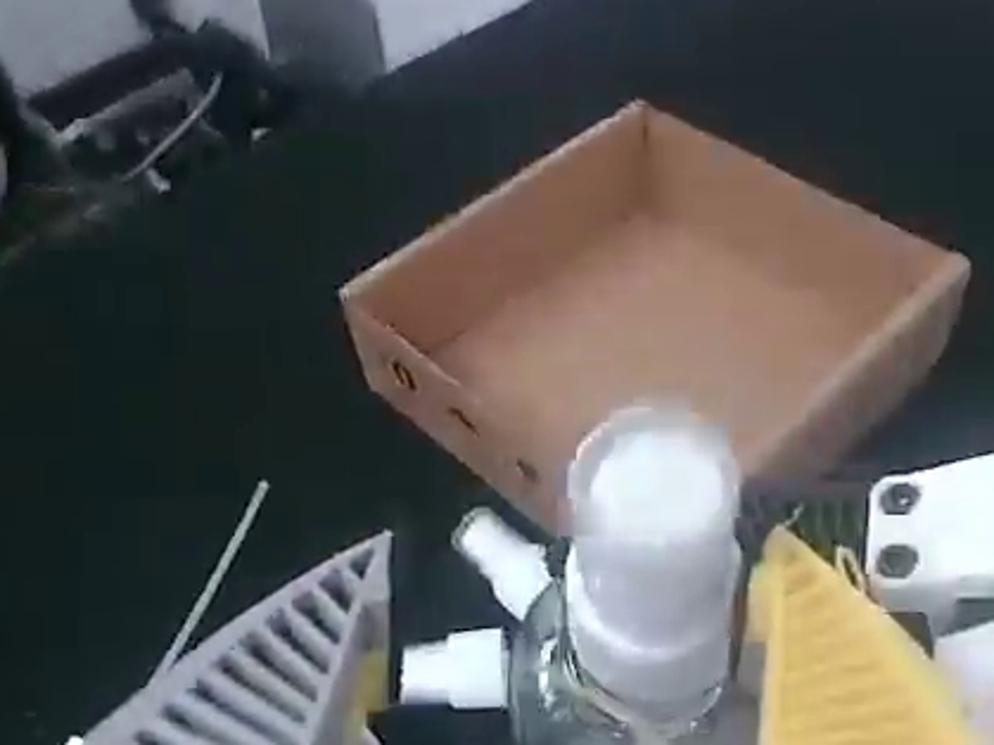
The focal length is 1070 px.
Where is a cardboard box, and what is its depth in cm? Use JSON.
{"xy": [651, 264], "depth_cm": 46.2}
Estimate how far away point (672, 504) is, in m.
0.14
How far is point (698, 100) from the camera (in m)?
0.55
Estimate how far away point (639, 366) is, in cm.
42.9
